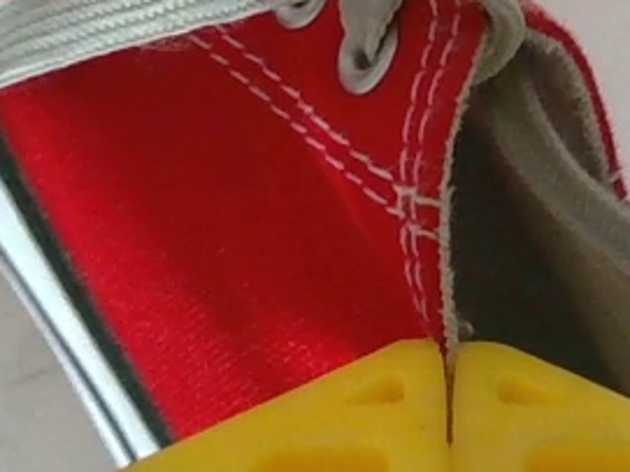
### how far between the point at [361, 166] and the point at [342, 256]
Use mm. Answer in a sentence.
The distance is about 12 mm.

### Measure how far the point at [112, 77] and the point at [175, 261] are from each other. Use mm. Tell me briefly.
Roughly 26 mm in a straight line.

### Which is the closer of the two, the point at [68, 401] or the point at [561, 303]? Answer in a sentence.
The point at [561, 303] is nearer the lens.

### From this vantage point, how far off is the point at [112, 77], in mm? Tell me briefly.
About 127 mm.

